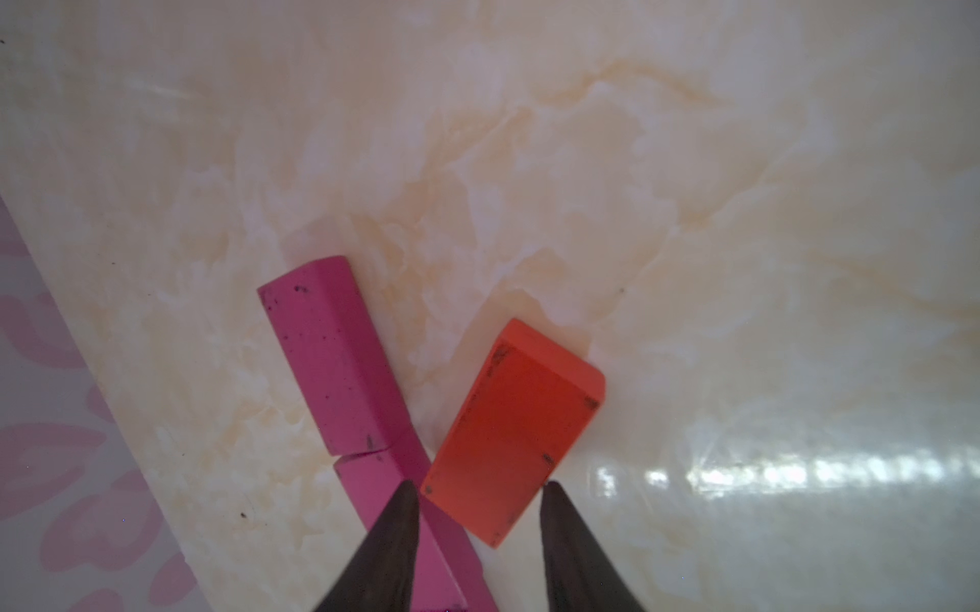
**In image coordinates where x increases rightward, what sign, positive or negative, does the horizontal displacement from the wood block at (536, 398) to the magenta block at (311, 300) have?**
negative

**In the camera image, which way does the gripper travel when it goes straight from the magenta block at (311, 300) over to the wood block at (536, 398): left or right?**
right

